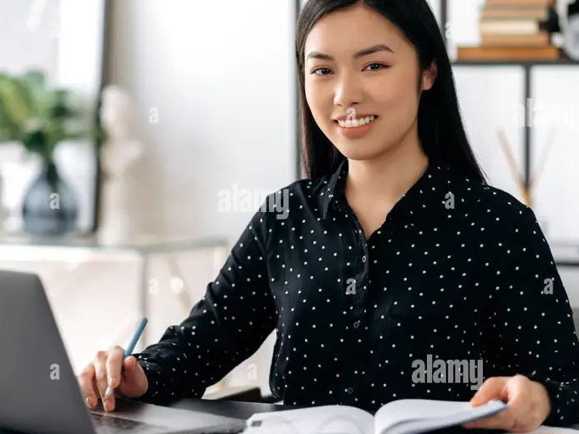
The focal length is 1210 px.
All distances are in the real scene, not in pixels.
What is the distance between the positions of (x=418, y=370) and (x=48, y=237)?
2.10 metres

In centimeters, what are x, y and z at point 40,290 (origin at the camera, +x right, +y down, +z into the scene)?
(-26, 8, 124)

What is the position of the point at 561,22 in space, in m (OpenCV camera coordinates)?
(0.72, -0.51, 3.22)

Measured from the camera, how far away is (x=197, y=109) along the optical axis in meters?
3.81

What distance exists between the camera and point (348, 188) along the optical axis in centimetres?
193

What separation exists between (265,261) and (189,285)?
1892 mm

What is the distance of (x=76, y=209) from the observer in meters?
3.70

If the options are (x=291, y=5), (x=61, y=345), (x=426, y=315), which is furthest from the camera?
(x=291, y=5)

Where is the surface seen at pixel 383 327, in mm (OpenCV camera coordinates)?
(138, 162, 1774)

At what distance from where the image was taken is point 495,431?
139 centimetres

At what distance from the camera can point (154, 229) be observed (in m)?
3.88

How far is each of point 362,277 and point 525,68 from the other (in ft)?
4.68

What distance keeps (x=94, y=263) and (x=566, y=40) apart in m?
1.69

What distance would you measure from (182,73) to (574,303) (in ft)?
4.61

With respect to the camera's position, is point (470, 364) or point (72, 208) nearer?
point (470, 364)

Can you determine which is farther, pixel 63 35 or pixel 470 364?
pixel 63 35

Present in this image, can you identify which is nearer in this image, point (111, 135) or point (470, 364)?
point (470, 364)

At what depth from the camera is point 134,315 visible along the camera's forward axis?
12.7 ft

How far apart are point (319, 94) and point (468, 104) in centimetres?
166

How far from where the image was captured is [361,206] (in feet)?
6.21

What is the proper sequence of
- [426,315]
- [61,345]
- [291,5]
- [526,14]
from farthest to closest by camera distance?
[291,5], [526,14], [426,315], [61,345]

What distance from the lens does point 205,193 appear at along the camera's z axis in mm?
3802

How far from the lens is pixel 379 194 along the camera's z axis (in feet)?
6.17
